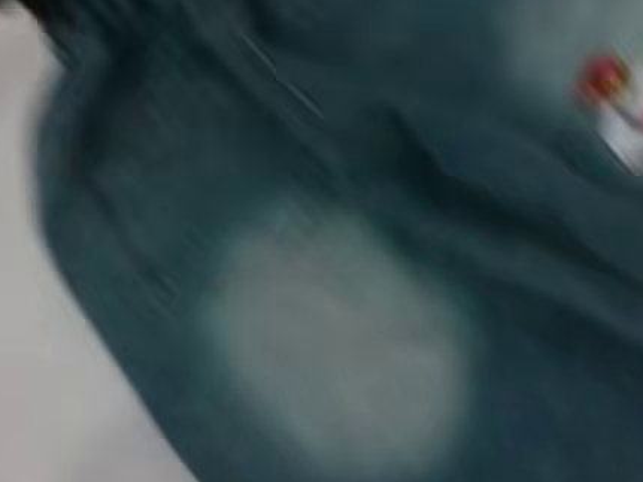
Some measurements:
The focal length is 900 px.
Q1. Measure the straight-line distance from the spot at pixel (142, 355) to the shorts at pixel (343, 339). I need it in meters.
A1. Straight line: 0.106 meters.

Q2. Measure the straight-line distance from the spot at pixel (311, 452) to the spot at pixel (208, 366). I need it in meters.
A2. Straight line: 0.072 meters.

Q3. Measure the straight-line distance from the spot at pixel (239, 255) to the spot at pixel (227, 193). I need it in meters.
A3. Straight line: 0.042 meters.

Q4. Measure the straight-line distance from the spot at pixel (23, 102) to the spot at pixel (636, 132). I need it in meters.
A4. Straight line: 0.393 meters.

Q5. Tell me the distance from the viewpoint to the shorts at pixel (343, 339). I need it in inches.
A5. Roughly 15.4 inches from the viewpoint.

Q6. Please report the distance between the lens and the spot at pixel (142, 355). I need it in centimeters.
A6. 43.8 centimeters, roughly.

